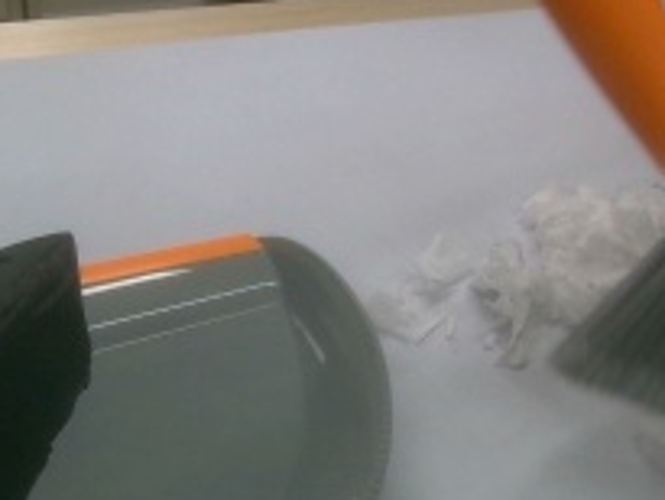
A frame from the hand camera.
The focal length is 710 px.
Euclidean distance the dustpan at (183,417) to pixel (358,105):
8.9 inches
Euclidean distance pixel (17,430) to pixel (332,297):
6.1 inches
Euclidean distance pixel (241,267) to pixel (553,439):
4.7 inches
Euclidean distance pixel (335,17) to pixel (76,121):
11.0 inches
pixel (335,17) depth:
21.5 inches
